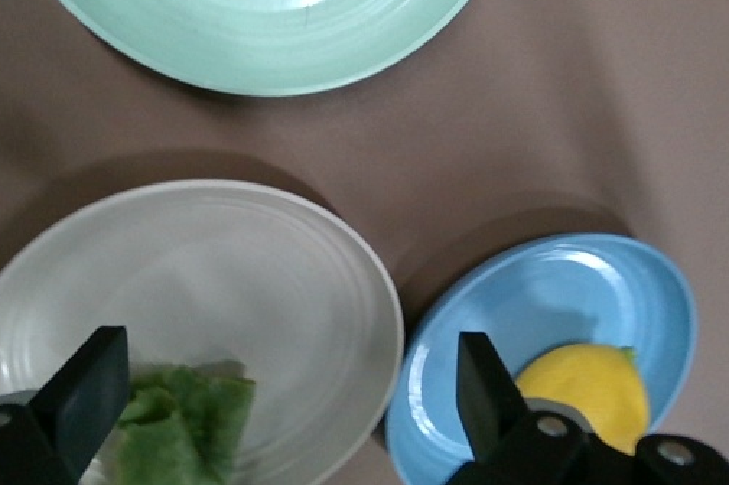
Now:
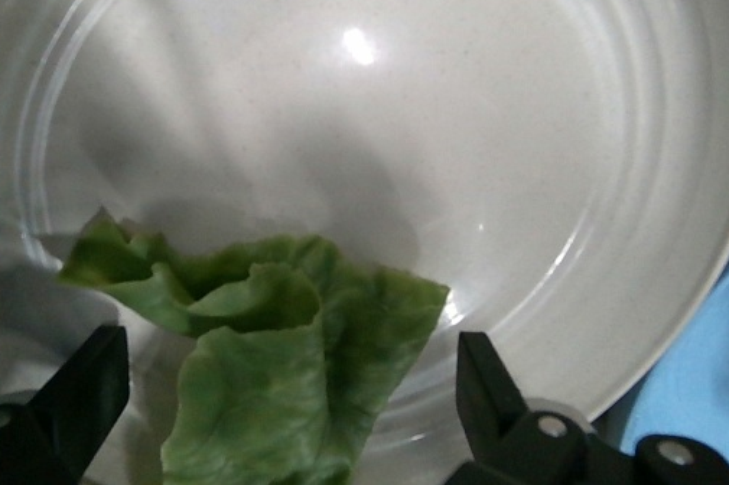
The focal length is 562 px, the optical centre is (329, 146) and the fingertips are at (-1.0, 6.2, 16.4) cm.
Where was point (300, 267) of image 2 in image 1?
[169, 386]
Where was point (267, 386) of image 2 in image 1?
[158, 452]
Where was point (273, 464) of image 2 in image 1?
out of view
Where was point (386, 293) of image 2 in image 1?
[221, 391]
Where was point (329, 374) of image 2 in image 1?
[197, 438]
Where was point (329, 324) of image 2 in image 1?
[194, 411]
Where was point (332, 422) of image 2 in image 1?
[204, 464]
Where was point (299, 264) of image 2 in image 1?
[170, 384]
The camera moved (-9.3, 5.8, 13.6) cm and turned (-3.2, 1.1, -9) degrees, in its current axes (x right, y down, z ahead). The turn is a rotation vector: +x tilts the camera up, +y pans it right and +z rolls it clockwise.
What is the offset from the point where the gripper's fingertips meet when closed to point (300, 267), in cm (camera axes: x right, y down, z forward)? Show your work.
In image 1: (169, 386)
Lens distortion: small
Without the rotation = (169, 386) rotated by (3.2, -1.1, 9) degrees = (128, 323)
Parallax in x = 128 - 300 = -172 px
Pixels from centre = 128 - 329 = -201 px
Depth = (focal length · move right - pixels from centre · move ahead) / parallax = (562 · (-9.3) - (-201) · 13.6) / (-172) = (-5226.6 - (-2733.6)) / (-172) = -2493 / (-172) = 14.5 cm
Right of the camera = (x - centre x) · depth / focal length = (300 - 329) · 14.5 / 562 = -0.7 cm
Down from the camera = (y - centre y) · depth / focal length = (267 - 146) · 14.5 / 562 = 3.1 cm
From the fingertips = (right, down, depth) - fingertips = (-0.7, 3.1, 14.5) - (-1.0, 6.2, 16.4) = (0.3, -3.1, -1.9) cm
Would the fingertips close on that exact spot? no
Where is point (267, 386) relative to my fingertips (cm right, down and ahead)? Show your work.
In image 1: (158, 452)
Lens distortion: small
Without the rotation = (158, 452) rotated by (3.2, -1.1, 9) degrees = (108, 384)
Parallax in x = 108 - 267 = -159 px
Pixels from centre = 108 - 329 = -221 px
Depth = (focal length · move right - pixels from centre · move ahead) / parallax = (562 · (-9.3) - (-221) · 13.6) / (-159) = (-5226.6 - (-3005.6)) / (-159) = -2221 / (-159) = 14.0 cm
Right of the camera = (x - centre x) · depth / focal length = (267 - 329) · 14.0 / 562 = -1.5 cm
Down from the camera = (y - centre y) · depth / focal length = (386 - 146) · 14.0 / 562 = 6.0 cm
From the fingertips = (right, down, depth) - fingertips = (-1.5, 6.0, 14.0) - (-1.0, 6.2, 16.4) = (-0.5, -0.2, -2.4) cm
Would the fingertips close on that exact spot? yes
